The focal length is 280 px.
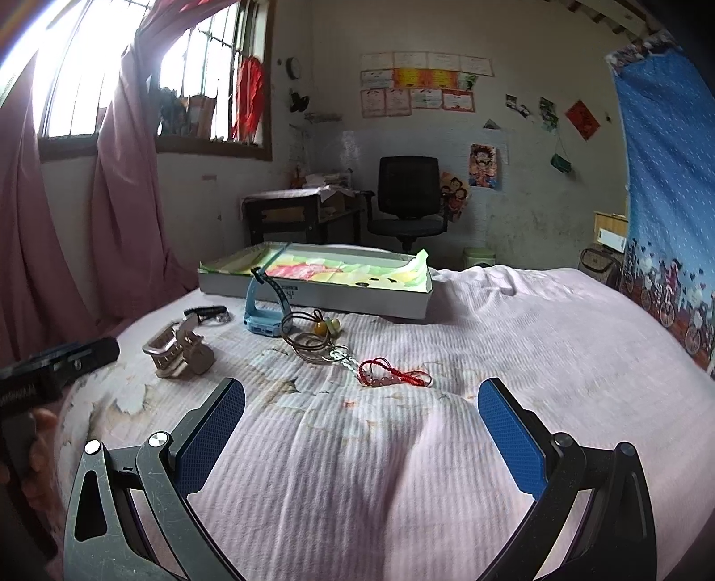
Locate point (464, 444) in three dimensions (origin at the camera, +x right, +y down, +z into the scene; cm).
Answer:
(6.9, 9.4, 15.3)

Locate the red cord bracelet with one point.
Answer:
(393,373)

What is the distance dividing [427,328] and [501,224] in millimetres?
2182

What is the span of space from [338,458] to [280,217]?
1.225 meters

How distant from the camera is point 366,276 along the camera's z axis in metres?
0.503

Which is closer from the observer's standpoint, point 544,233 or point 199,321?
point 199,321

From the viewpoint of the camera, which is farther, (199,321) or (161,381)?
(199,321)

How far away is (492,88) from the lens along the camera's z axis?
5.269ft

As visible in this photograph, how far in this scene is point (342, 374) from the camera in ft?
0.831

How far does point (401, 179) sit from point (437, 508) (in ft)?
6.695

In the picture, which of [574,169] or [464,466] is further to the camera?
[574,169]

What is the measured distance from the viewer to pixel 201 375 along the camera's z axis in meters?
0.201

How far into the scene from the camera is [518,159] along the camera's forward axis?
1813mm

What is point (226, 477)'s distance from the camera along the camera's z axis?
0.371 ft

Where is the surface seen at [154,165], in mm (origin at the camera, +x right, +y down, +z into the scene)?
(-606, -402, 569)

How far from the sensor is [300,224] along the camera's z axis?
1.201 meters

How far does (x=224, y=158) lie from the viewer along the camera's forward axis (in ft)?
3.332

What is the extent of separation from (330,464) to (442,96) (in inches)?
99.10
